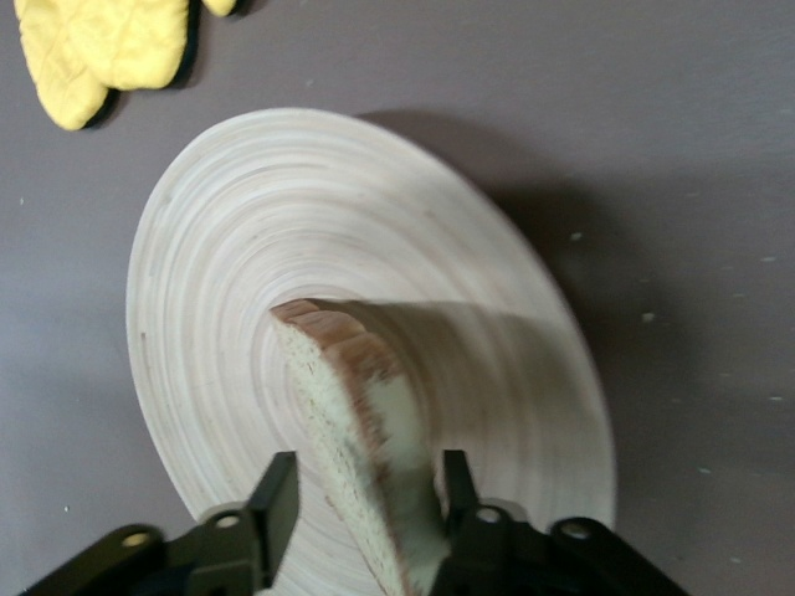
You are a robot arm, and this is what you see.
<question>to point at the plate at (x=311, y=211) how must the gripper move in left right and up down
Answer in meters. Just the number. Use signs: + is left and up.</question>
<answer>[+0.032, +0.094]</answer>
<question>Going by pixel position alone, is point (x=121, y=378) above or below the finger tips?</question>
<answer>above</answer>
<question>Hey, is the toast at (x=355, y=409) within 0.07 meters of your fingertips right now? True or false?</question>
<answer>true</answer>
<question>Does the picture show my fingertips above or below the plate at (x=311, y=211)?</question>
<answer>below</answer>
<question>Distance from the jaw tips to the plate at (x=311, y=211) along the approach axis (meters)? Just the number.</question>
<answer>0.083</answer>
